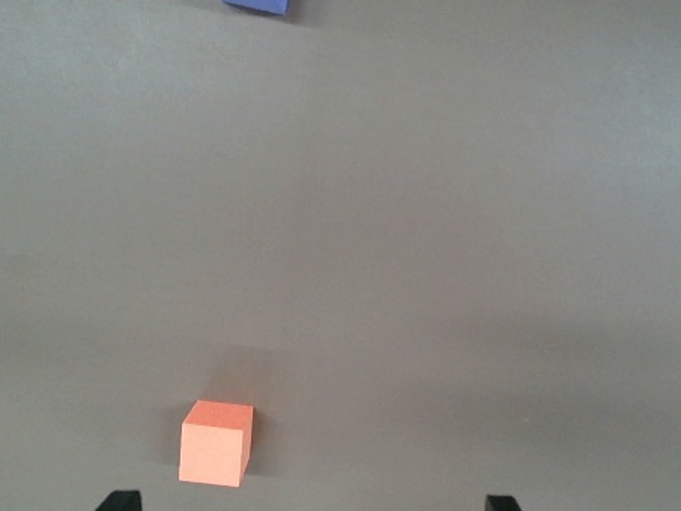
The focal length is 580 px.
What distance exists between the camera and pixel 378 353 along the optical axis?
602 mm

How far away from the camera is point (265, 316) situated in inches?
23.52

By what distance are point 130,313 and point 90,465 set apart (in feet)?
0.600

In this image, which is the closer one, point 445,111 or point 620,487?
point 445,111

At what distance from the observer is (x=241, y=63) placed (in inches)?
21.93

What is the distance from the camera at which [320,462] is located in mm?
624

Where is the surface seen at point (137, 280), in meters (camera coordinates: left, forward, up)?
(0.205, 0.594, -0.026)

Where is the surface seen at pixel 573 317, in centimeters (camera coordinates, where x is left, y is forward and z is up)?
(-24.1, 59.0, -6.5)

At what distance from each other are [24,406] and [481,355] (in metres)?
0.490

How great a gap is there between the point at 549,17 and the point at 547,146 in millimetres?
117

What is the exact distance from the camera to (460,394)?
0.607 metres

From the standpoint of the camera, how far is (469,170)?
1.866 ft

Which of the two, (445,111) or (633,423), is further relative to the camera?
(633,423)

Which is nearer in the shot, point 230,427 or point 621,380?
point 230,427

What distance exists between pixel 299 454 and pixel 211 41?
42.7 cm

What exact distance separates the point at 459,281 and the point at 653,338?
8.48 inches

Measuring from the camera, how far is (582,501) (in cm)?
62.5

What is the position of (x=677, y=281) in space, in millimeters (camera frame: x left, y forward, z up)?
(-345, 582, -27)

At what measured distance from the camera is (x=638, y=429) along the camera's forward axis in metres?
0.609

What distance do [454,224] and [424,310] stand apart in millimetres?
92

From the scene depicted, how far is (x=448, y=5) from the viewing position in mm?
544
